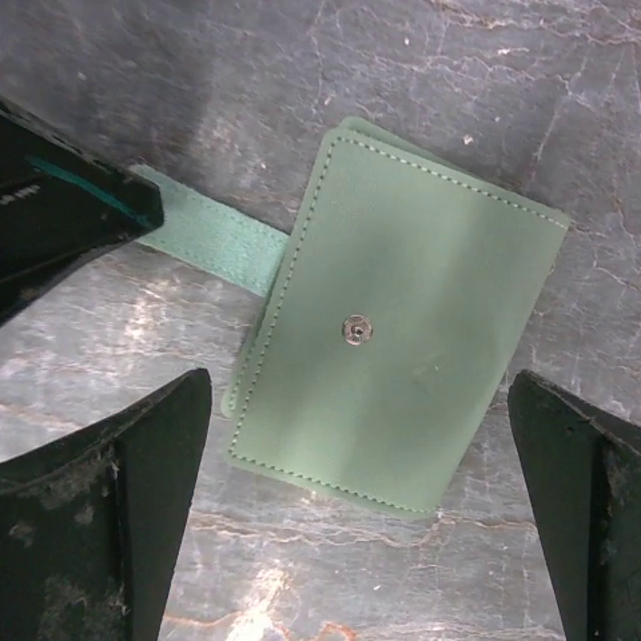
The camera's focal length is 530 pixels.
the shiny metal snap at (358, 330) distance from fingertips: 2.3 centimetres
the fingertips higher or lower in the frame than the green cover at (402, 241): lower
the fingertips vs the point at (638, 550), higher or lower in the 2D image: higher
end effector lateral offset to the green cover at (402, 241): 1.4 centimetres right
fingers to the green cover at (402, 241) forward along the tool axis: 4.0 centimetres
